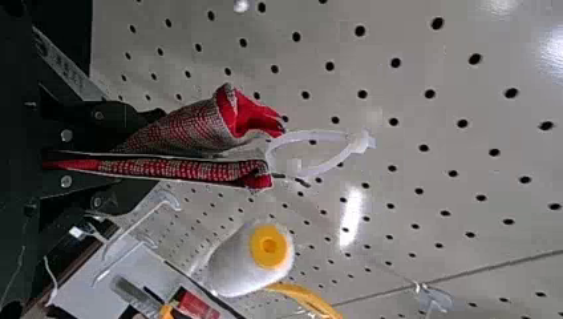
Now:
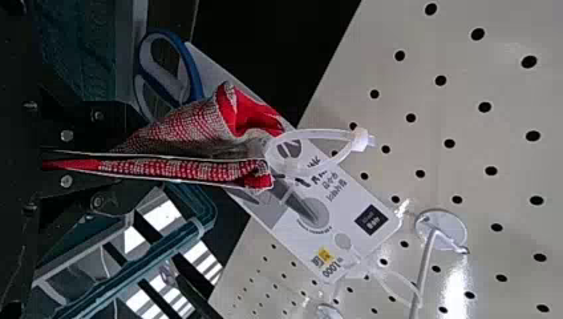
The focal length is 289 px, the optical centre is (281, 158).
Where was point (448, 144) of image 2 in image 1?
[198, 48]
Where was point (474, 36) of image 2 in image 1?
out of view
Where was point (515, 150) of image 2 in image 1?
[235, 55]
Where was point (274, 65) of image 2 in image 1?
out of view
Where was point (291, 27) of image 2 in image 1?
out of view
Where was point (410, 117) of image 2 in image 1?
[169, 22]
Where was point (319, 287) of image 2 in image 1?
hidden
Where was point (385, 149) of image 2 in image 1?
[160, 52]
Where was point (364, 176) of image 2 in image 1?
[154, 76]
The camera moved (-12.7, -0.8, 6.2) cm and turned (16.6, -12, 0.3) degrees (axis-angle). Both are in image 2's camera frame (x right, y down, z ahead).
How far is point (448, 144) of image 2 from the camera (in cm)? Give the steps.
Same point in image 1: (198, 48)
Lens distortion: small
Corrected for the turn = (198, 48) rotated by (-16.6, 12, -0.3) degrees = (264, 139)
Parallax in x = 264 - 448 = -184 px
Pixels from centre = 264 - 281 = -17 px
Depth = (focal length * move right - pixels from centre * move ahead) / parallax = (289 * (-12.7) - (-17) * 6.2) / (-184) = (-3670.3 - (-105.4)) / (-184) = -3564.9 / (-184) = 19.4 cm
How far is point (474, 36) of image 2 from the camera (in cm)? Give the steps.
Same point in image 1: out of view, so can't triangulate
Estimated depth: about 16.2 cm
